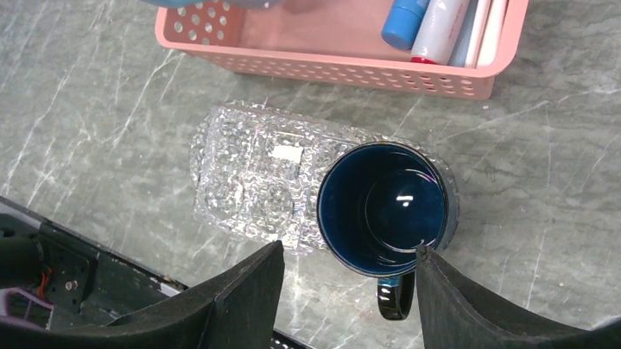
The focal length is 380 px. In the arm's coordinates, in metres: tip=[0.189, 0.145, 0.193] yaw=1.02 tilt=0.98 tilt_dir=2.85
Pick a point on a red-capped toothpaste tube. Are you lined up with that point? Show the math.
Red-capped toothpaste tube: pixel (440, 28)
Where the gripper would land, going straight down: (432, 237)
Gap right in the picture ≈ 0.014 m
Gap up in the picture ≈ 0.165 m
Picture right, in the arm's axes = (cos(yaw), sin(yaw)) = (cos(1.02), sin(1.02)) = (0.523, 0.852)
Picture up, in the arm's axes = (-sin(yaw), cos(yaw)) = (-0.852, 0.523)
Move = gap right × picture right + gap up × picture up = 0.014 × (0.523, 0.852) + 0.165 × (-0.852, 0.523) = (-0.133, 0.098) m
Goal = tip + move = (0.189, 0.145) + (-0.133, 0.098) = (0.056, 0.243) m
Length of the move = √((-0.133)² + 0.098²) = 0.165 m
Lined up (within 0.02 m)? 0.165 ≥ 0.02, so no
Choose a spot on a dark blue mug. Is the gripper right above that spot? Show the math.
Dark blue mug: pixel (386, 200)
Where the gripper would land, going straight down: (432, 237)
Gap right in the picture ≈ -0.037 m
Gap up in the picture ≈ 0.031 m
Picture right, in the arm's axes = (cos(yaw), sin(yaw)) = (cos(1.02), sin(1.02)) = (0.523, 0.852)
Picture up, in the arm's axes = (-sin(yaw), cos(yaw)) = (-0.852, 0.523)
Move = gap right × picture right + gap up × picture up = -0.037 × (0.523, 0.852) + 0.031 × (-0.852, 0.523) = (-0.046, -0.015) m
Goal = tip + move = (0.189, 0.145) + (-0.046, -0.015) = (0.143, 0.130) m
Length of the move = √((-0.046)² + (-0.015)²) = 0.048 m
Lined up (within 0.02 m)? 0.048 ≥ 0.02, so no
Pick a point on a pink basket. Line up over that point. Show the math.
Pink basket: pixel (310, 40)
Where the gripper would land, going straight down: (432, 237)
Gap right in the picture ≈ -0.116 m
Gap up in the picture ≈ 0.191 m
Picture right, in the arm's axes = (cos(yaw), sin(yaw)) = (cos(1.02), sin(1.02)) = (0.523, 0.852)
Picture up, in the arm's axes = (-sin(yaw), cos(yaw)) = (-0.852, 0.523)
Move = gap right × picture right + gap up × picture up = -0.116 × (0.523, 0.852) + 0.191 × (-0.852, 0.523) = (-0.223, 0.001) m
Goal = tip + move = (0.189, 0.145) + (-0.223, 0.001) = (-0.034, 0.146) m
Length of the move = √((-0.223)² + 0.001²) = 0.223 m
Already lined up (within 0.02 m)? 0.223 ≥ 0.02, so no
